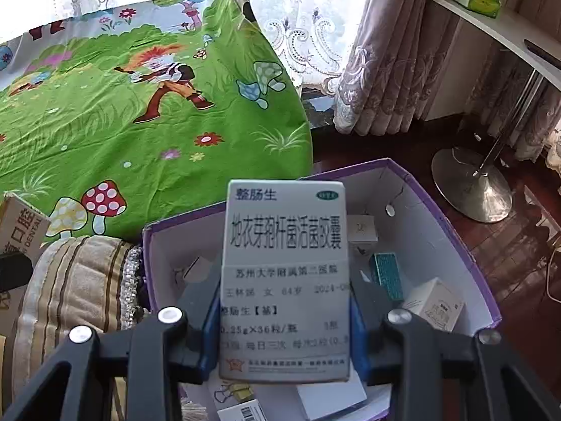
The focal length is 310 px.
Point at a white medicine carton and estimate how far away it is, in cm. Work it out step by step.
Position in the image: (286, 280)
Opposite edges: (221, 282), (350, 282)
Size in the image = 350 - 221 = 129 px
Physical size ≈ 4.0 cm
Distance from the camera = focal length * physical size / size in the image = 310 * 4.0 / 129 = 9.6 cm
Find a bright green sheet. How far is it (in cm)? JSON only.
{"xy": [90, 143], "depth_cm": 36.9}
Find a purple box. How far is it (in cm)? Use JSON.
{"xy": [458, 248], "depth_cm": 30.0}
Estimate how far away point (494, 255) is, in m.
1.03
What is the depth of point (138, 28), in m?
0.60
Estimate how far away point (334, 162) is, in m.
1.22
